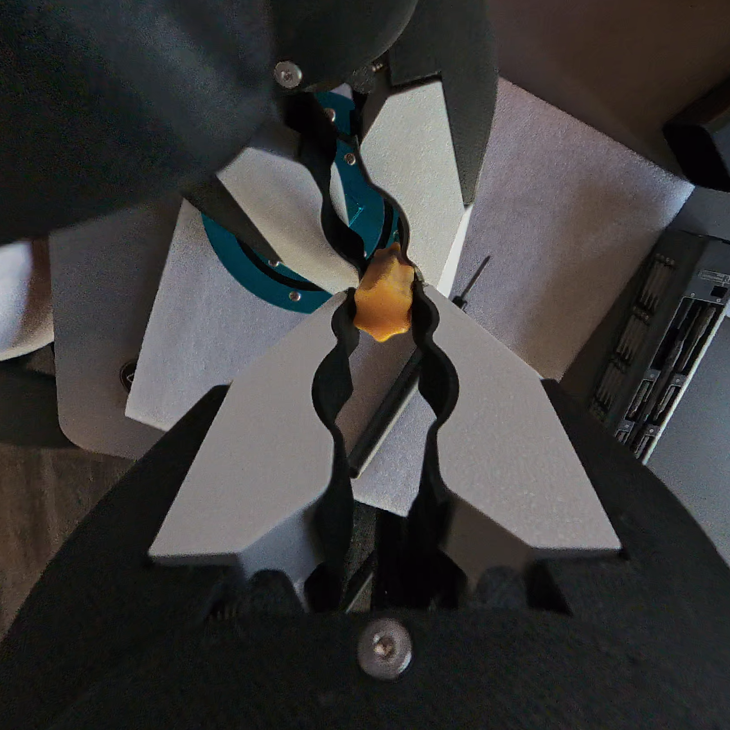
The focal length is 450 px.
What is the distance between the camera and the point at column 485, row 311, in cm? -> ~30.0 centimetres.
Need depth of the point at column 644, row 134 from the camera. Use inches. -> ~9.7 inches.
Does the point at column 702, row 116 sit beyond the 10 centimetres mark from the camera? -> Yep.
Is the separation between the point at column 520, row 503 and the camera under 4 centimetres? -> Nope.
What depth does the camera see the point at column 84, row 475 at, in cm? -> ~136.2 centimetres.
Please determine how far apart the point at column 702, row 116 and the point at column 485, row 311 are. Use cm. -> ~15.7 centimetres.
